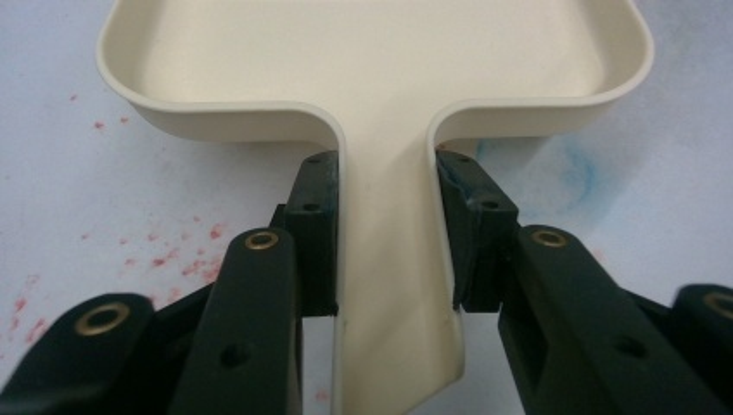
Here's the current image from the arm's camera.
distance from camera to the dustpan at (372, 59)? about 0.124 m
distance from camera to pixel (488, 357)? about 0.127 m
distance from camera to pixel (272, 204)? about 0.152 m
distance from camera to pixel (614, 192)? about 0.143 m
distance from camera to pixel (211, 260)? about 0.146 m
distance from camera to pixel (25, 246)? about 0.154 m
